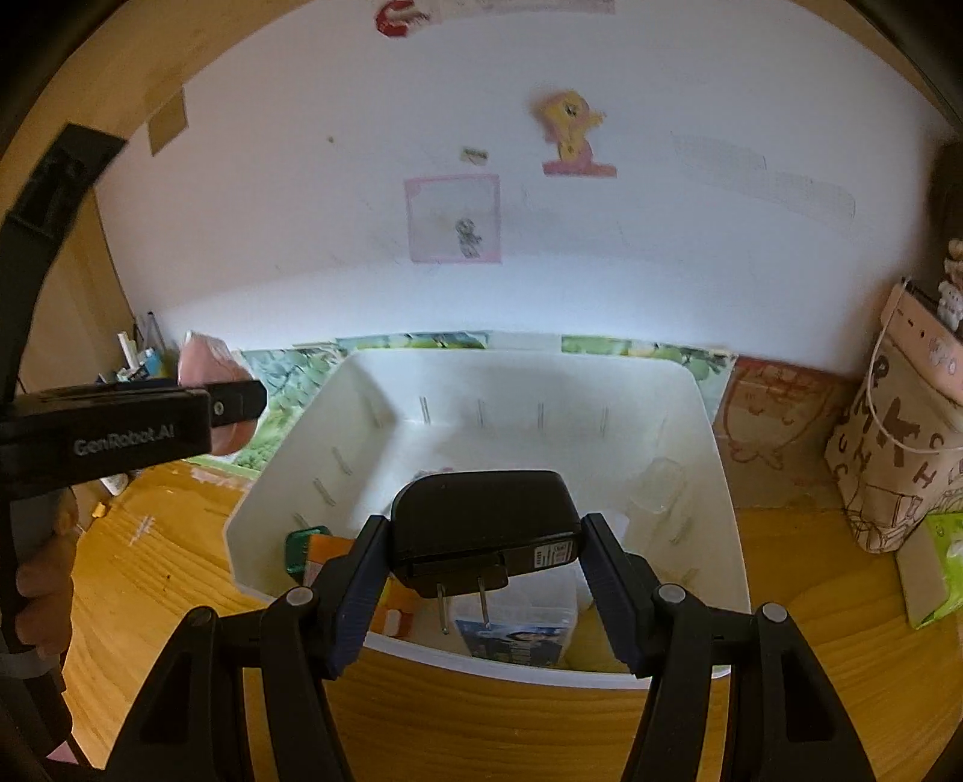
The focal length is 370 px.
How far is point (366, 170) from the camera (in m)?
0.224
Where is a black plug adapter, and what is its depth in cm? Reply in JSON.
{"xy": [463, 530], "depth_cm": 10.7}
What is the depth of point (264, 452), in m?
0.374
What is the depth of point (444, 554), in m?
0.101
